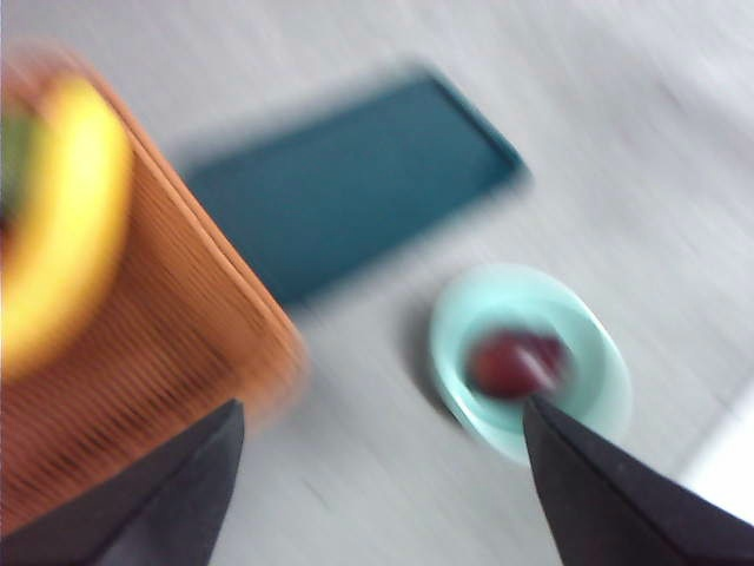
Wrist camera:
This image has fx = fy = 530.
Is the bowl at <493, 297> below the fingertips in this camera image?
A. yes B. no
B. no
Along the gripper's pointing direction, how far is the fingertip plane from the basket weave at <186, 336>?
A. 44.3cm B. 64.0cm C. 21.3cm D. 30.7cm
C. 21.3cm
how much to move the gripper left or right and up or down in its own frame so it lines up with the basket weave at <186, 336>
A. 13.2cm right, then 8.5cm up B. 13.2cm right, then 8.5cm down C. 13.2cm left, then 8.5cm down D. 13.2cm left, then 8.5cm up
C. 13.2cm left, then 8.5cm down
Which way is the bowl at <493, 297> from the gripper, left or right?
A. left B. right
B. right
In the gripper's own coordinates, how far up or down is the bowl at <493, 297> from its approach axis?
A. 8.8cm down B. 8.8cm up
A. 8.8cm down
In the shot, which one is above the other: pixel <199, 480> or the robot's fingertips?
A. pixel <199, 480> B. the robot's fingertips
B. the robot's fingertips
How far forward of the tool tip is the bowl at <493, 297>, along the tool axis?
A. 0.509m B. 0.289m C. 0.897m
B. 0.289m
